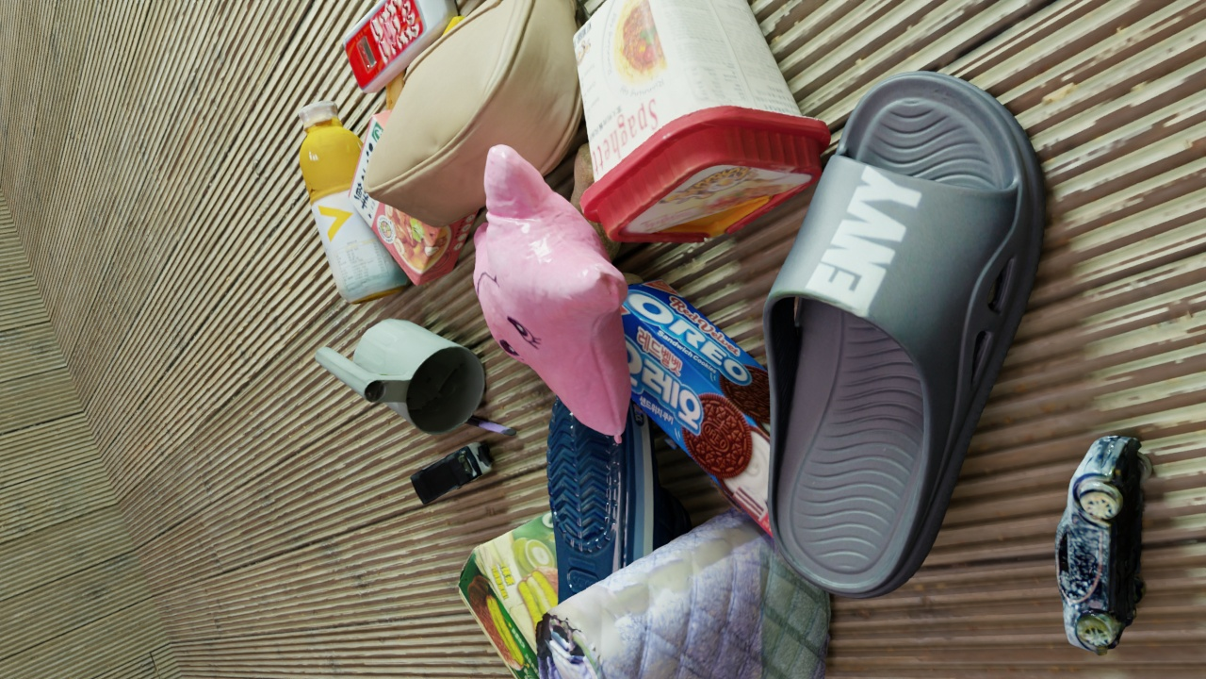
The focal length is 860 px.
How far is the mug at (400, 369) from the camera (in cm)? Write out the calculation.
Edges: (323, 347), (462, 425)
Real size ≈ 14.5 cm
Size in the image = √((462 − 323)² + (425 − 347)²) = 159 px
Depth = focal length × real size / size in the image = 860 × 14.5 / 159 = 78.4 cm
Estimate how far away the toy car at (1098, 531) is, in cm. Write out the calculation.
Edges: (1112, 434), (1097, 653)
Real size ≈ 10.2 cm
Size in the image = √((1112 − 1097)² + (653 − 434)²) = 220 px
Depth = focal length × real size / size in the image = 860 × 10.2 / 220 = 39.9 cm
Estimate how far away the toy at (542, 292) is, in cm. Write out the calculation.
Edges: (495, 146), (619, 441)
Real size ≈ 19.2 cm
Size in the image = √((619 − 495)² + (441 − 146)²) = 320 px
Depth = focal length × real size / size in the image = 860 × 19.2 / 320 = 51.6 cm
